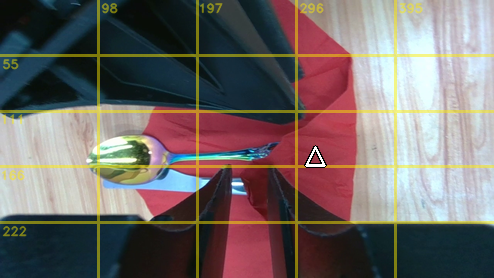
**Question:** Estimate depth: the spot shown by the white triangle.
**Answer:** about 0.164 m

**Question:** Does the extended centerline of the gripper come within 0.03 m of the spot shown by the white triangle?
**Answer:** no

